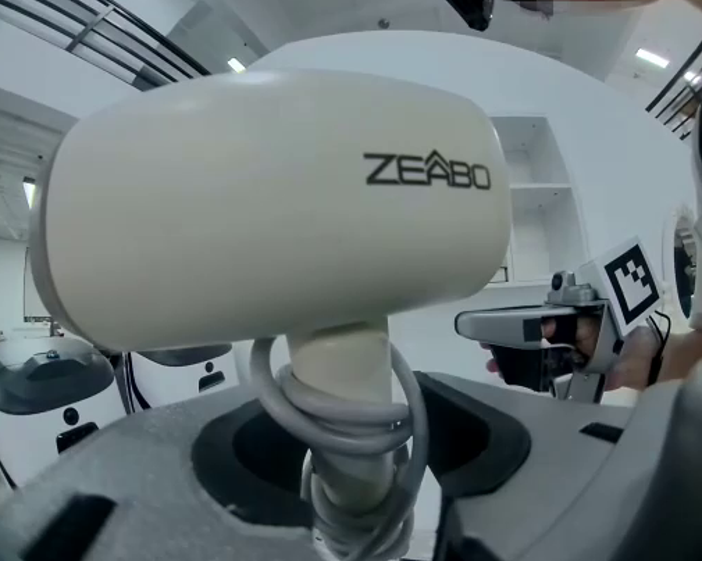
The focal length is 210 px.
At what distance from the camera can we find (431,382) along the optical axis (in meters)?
0.090

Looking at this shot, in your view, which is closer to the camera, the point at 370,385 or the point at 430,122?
the point at 430,122

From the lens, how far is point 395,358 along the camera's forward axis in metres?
0.098

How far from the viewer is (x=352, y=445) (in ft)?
0.240

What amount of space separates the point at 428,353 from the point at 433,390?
0.881m

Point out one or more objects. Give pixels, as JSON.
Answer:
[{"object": "grey cord", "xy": [357, 417]}]

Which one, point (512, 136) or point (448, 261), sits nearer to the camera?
point (448, 261)

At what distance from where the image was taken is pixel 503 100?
68.7cm

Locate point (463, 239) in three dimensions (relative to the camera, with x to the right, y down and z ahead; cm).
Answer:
(3.8, -1.4, 6.4)

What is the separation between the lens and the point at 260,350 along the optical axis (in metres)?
0.083

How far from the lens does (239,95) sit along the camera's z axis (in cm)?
4.4

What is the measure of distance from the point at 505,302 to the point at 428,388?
89.8cm

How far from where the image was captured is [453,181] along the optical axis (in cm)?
5.8

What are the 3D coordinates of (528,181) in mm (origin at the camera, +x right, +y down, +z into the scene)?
(806, -450, 713)

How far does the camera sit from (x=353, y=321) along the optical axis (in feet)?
0.247

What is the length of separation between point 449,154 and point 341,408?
0.098m

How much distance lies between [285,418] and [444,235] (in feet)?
0.289

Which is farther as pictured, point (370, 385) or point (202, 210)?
point (370, 385)
